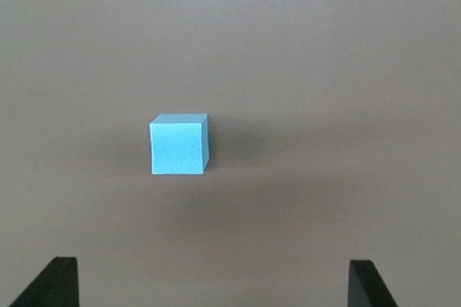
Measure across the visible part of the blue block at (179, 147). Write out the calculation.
Real size ≈ 7.1 cm
Endpoints: (179, 114), (179, 174)
Size in pixels = 174 - 114 = 60 px
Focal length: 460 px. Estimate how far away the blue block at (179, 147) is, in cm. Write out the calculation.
Depth = focal length * real size / size in pixels = 460 * 7.1 / 60 = 54.4 cm
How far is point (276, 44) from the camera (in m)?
0.560
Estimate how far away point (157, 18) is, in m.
0.557
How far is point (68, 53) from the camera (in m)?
0.565
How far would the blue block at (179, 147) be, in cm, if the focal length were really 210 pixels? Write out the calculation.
Depth = focal length * real size / size in pixels = 210 * 7.1 / 60 = 24.9 cm
